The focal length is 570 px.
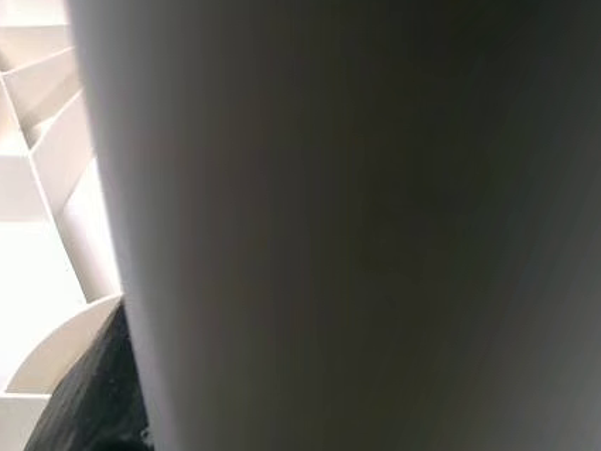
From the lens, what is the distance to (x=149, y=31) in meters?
0.044

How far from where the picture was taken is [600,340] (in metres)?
0.057

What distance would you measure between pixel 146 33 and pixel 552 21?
30 millimetres

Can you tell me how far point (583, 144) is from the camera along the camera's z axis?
4.5cm

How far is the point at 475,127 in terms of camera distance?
0.044 m

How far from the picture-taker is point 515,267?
0.050m

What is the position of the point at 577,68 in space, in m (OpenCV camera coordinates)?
(0.020, -0.012, 0.043)

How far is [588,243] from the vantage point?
0.050m

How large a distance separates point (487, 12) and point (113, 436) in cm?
5.3

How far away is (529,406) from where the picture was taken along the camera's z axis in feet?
0.196

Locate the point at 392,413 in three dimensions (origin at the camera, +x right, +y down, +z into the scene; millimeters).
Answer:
(9, 19, 60)

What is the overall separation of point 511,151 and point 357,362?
0.081 ft

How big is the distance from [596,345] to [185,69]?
46 mm

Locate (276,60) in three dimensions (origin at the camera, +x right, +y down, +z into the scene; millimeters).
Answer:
(-2, -13, 44)

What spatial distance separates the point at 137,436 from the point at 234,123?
0.036 m

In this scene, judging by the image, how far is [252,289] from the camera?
0.175 ft

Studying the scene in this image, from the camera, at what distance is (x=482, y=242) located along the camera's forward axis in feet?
0.159
